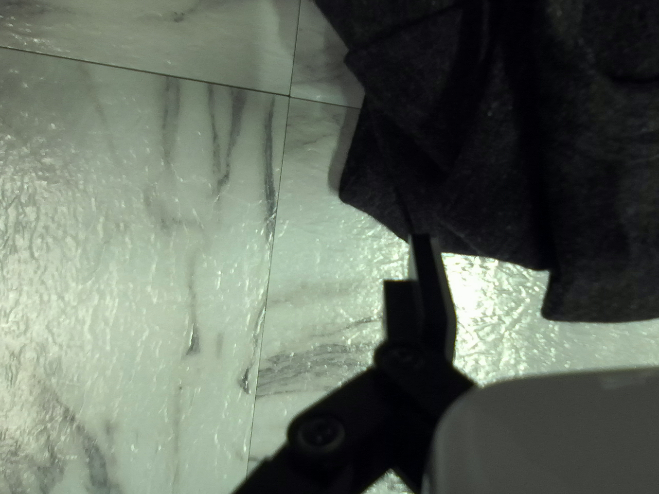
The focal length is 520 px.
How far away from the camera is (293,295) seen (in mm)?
235

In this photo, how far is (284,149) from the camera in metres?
0.221

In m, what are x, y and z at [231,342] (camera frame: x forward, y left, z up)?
(0.235, 0.043, -0.042)

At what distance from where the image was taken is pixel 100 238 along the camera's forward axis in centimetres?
21.6

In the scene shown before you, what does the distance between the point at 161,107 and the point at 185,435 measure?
0.141 metres

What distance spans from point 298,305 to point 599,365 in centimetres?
17.1

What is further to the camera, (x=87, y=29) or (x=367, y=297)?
(x=367, y=297)

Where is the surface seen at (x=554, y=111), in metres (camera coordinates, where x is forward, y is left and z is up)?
(0.152, -0.066, 0.040)

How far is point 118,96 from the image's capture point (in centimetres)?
20.5

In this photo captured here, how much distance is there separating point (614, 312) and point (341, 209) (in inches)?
4.53

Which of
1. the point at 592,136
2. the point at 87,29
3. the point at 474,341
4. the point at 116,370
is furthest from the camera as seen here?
the point at 474,341

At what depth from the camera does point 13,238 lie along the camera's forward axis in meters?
0.210

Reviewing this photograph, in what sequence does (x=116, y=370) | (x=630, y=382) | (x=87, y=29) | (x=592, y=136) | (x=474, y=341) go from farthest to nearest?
(x=474, y=341) → (x=116, y=370) → (x=87, y=29) → (x=592, y=136) → (x=630, y=382)

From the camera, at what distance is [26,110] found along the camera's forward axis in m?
0.201

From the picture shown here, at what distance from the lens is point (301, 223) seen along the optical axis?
229 mm

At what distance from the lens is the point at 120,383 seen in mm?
230

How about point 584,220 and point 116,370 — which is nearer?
point 584,220

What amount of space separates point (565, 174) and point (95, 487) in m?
0.232

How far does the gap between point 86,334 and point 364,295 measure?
117mm

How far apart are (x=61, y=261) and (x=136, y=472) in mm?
100

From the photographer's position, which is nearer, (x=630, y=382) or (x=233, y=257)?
(x=630, y=382)

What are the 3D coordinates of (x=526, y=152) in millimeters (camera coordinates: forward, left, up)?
(163, -62, 30)

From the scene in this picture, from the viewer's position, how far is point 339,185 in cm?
22.9
